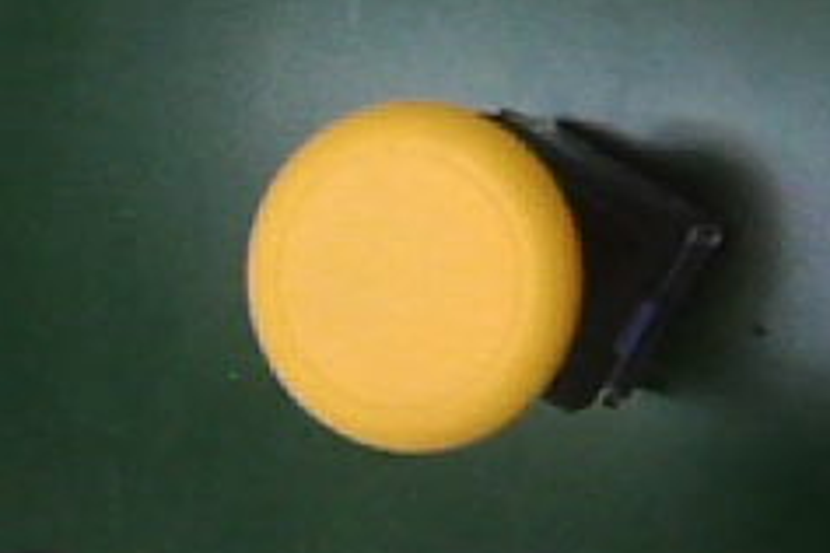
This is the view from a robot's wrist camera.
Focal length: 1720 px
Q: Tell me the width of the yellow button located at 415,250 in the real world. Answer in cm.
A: Roughly 4 cm
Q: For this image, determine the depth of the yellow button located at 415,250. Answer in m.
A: Roughly 0.18 m
